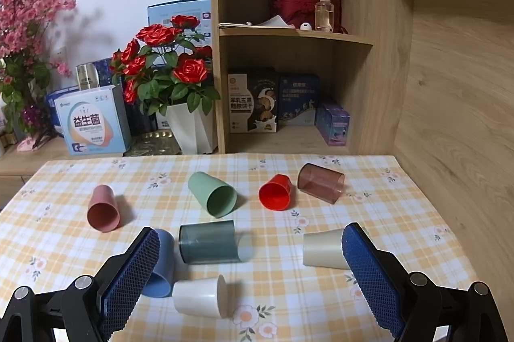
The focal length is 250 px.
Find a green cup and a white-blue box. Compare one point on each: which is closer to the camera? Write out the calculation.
Green cup: pixel (224, 198), depth ≈ 52.2 cm
White-blue box: pixel (92, 118), depth ≈ 73.6 cm
Depths: 52.2 < 73.6
Answer: green cup
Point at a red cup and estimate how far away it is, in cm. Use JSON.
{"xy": [273, 194], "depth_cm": 53.2}
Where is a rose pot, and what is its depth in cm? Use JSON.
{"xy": [195, 130], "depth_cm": 70.0}
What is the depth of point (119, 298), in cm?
7.1
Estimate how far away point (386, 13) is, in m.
0.503
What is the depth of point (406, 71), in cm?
58.3
